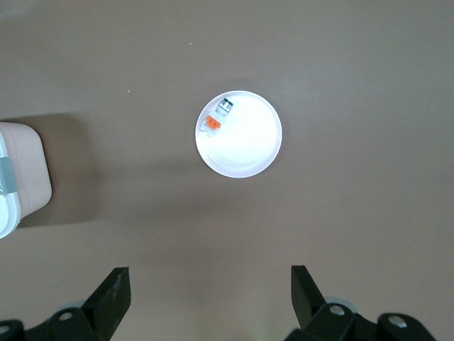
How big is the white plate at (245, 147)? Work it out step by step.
Real span ≈ 18.4 cm
Edge pixels: (196, 144), (280, 123)
Apparent span = √((280 - 196)² + (144 - 123)²) = 87 px
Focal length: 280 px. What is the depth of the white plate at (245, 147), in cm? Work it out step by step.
Distance from the camera = focal length · real span / apparent span = 280 · 18.4 / 87 = 59.2 cm
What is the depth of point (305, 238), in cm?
63.2
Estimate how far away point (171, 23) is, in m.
0.564
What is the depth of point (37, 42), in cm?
58.4
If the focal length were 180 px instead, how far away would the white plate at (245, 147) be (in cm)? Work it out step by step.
Distance from the camera = focal length · real span / apparent span = 180 · 18.4 / 87 = 38.1 cm
